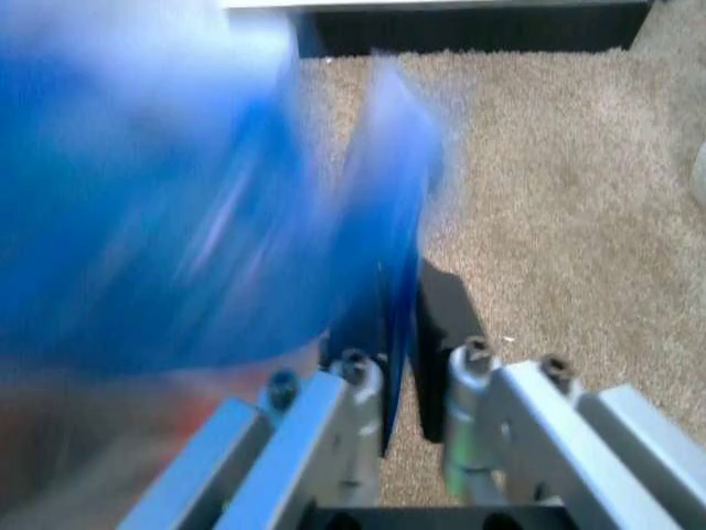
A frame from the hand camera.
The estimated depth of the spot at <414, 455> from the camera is 27.6 cm.
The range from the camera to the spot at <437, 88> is 43.5 cm.
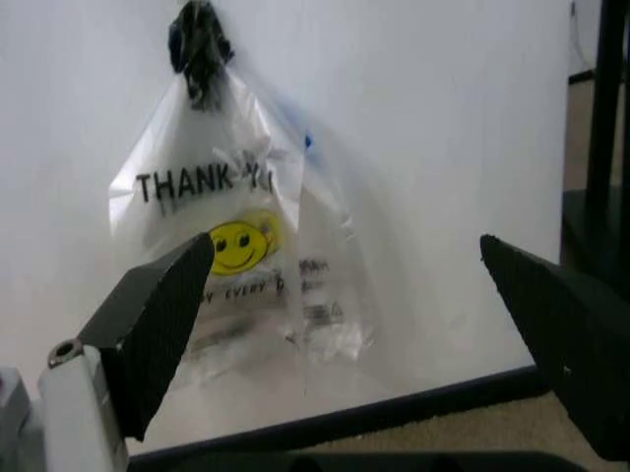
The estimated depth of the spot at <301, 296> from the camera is 50.7 cm.
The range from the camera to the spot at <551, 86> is 45.7 cm.
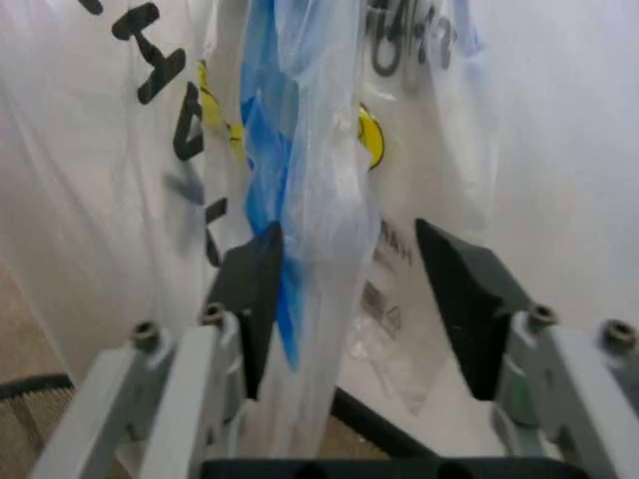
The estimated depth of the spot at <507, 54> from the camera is 25.4 cm.
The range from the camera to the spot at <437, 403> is 42.3 cm.
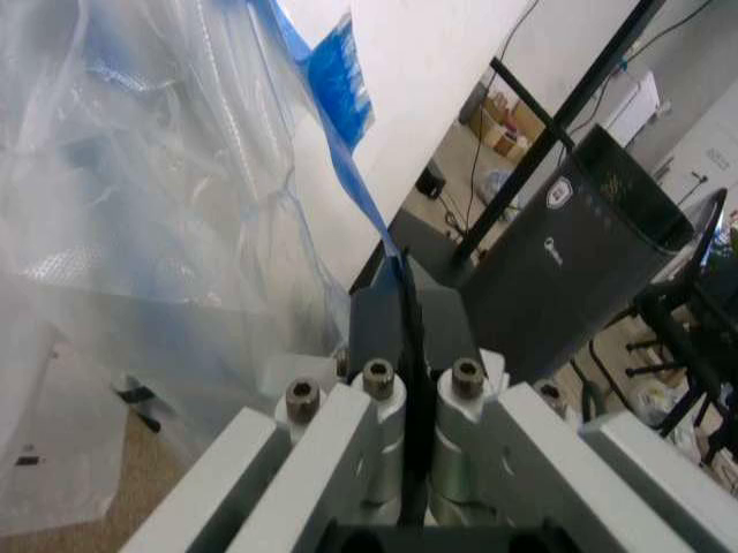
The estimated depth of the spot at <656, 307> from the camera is 197.8 cm.
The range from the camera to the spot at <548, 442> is 6.4 cm.
